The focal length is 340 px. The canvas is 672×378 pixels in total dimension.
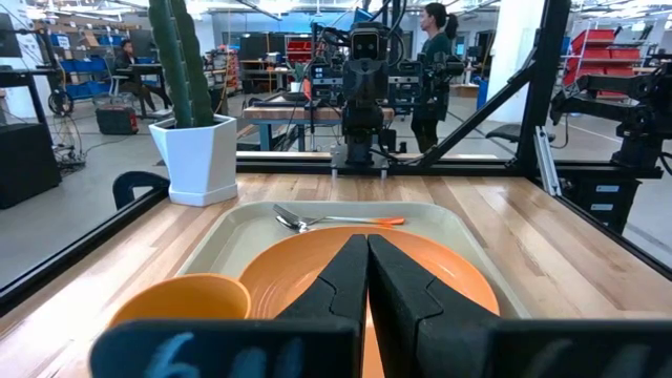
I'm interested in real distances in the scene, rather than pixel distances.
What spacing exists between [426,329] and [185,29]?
23.94 inches

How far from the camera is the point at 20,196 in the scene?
111.13 inches

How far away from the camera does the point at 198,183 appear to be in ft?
1.907

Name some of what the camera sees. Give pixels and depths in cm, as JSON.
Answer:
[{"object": "cup", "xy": [185, 299], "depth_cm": 22.8}]

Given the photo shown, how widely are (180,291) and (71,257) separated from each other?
12.25 inches

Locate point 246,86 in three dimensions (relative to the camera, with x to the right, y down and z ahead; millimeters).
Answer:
(-1319, -1507, 4848)

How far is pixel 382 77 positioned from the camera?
0.548 m

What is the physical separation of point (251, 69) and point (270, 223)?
4.720m

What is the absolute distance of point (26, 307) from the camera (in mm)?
354

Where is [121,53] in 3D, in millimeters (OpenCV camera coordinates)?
(-3060, -1960, 4742)

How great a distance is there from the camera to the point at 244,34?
465.3 centimetres

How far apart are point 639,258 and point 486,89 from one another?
15.846 ft

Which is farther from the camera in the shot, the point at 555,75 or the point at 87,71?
the point at 87,71

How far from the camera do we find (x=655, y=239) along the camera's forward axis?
2122mm

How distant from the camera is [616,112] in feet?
2.484

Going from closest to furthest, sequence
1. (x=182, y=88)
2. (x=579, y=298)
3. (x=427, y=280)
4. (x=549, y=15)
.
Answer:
1. (x=427, y=280)
2. (x=579, y=298)
3. (x=182, y=88)
4. (x=549, y=15)

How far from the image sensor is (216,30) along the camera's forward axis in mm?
4658

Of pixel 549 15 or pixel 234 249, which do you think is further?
pixel 549 15
